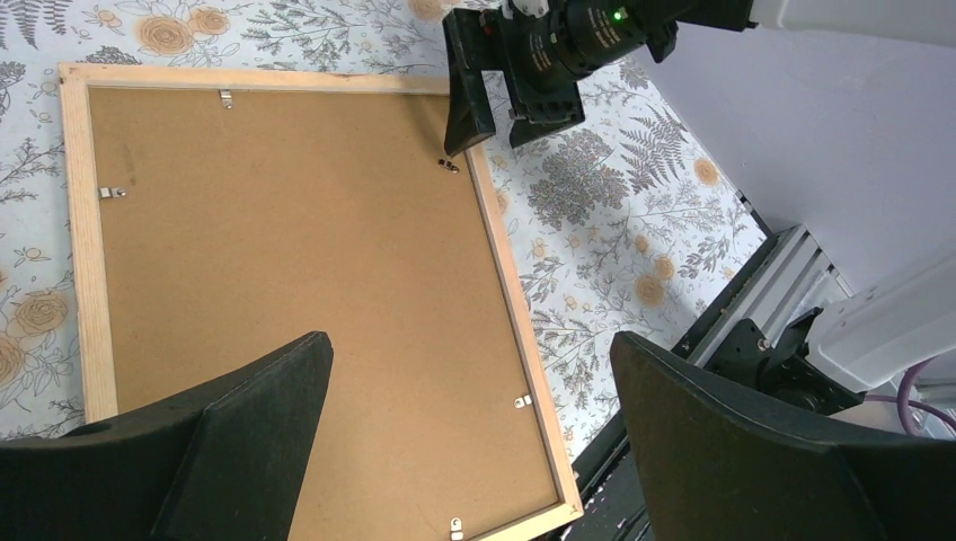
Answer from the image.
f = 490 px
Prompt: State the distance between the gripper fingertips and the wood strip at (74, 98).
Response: 413 mm.

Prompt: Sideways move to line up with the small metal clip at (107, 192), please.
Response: 280 mm to the left.

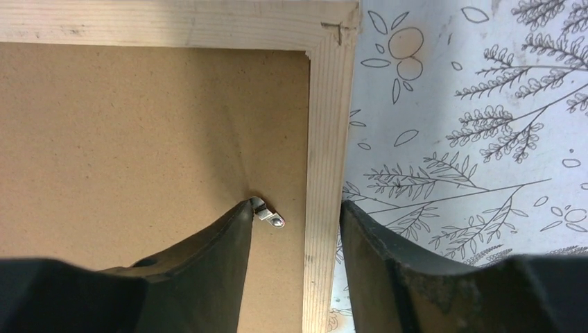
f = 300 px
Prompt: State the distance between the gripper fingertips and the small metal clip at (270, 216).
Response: 16 mm.

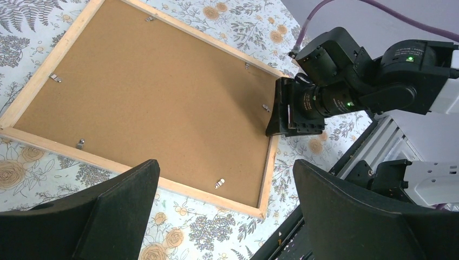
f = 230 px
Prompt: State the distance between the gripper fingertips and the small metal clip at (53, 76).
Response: 392 mm.

